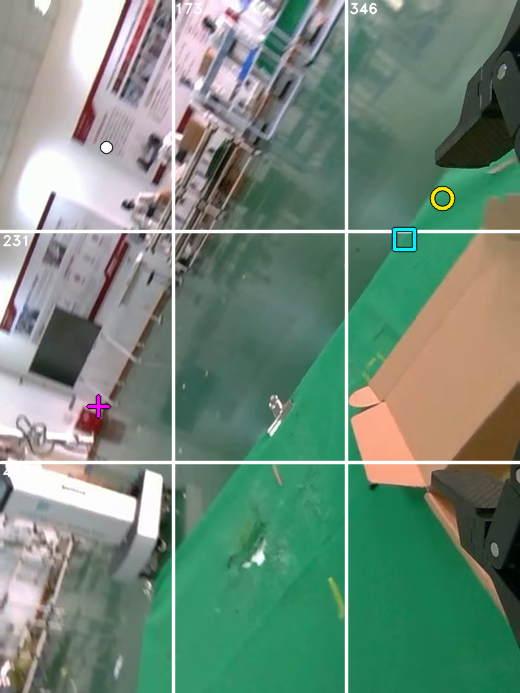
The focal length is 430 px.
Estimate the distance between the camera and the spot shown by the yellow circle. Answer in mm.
Looks like 600 millimetres.
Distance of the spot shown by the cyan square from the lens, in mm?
Estimated at 642 millimetres.
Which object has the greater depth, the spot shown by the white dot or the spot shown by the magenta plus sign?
The spot shown by the magenta plus sign is the farther one.
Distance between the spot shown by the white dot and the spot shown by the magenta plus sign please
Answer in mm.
approx 4028 millimetres
